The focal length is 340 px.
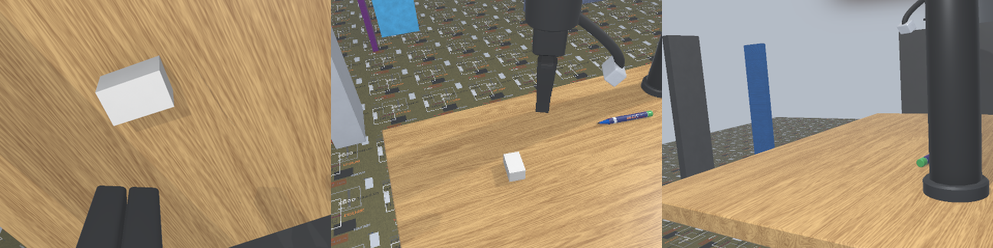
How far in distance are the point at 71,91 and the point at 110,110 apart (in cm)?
4.5

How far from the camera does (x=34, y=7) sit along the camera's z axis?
248 millimetres

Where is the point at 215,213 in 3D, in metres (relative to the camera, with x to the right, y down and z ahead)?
(0.055, 0.100, 0.380)

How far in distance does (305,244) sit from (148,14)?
1.883 feet

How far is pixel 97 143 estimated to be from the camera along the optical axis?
1.050 ft

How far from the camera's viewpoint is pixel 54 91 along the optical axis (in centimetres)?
28.7

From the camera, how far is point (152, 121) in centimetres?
30.7

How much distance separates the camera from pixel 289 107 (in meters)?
0.302

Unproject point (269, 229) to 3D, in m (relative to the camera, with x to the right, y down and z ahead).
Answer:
(0.121, 0.122, 0.396)

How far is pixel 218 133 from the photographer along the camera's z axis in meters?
0.317

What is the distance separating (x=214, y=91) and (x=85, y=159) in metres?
0.142

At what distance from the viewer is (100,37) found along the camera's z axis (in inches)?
10.31

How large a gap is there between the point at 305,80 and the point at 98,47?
17.3 cm

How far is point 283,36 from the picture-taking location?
0.265 meters

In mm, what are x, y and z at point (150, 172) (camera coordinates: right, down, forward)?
(-16, 49, 343)

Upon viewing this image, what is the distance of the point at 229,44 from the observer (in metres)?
0.268
